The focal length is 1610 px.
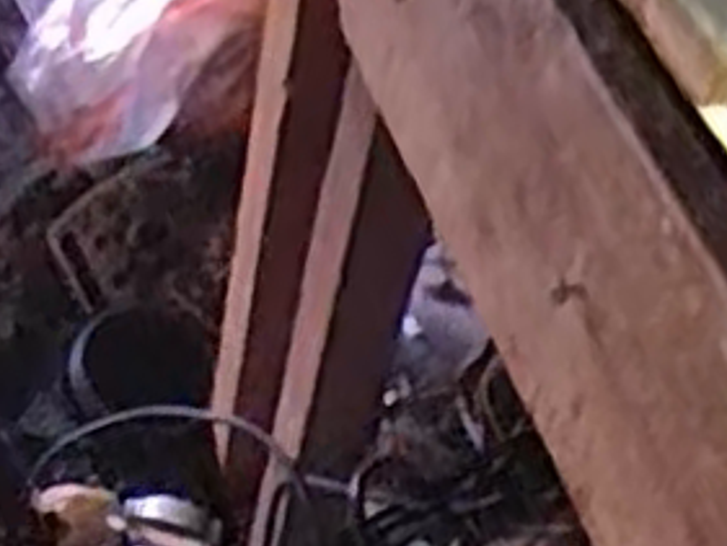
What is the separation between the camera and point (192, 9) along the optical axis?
120.1 cm

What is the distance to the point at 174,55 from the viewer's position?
122.5 cm

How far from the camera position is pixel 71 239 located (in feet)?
4.10

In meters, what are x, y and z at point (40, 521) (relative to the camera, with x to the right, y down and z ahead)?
(-0.213, 0.164, 1.041)

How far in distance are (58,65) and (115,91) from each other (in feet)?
0.16

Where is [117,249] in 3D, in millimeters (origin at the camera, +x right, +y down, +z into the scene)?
(-193, -19, 1255)

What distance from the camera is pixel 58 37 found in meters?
1.21

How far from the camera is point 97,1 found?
3.940ft

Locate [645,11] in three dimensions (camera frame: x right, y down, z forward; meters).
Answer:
(0.068, -0.063, 0.411)

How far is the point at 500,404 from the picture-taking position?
96.0 centimetres

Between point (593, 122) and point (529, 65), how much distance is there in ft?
0.14

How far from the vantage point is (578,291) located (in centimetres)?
50.9

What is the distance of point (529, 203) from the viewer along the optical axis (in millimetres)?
527

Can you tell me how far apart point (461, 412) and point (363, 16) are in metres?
0.38

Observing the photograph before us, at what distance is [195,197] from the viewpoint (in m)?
1.29
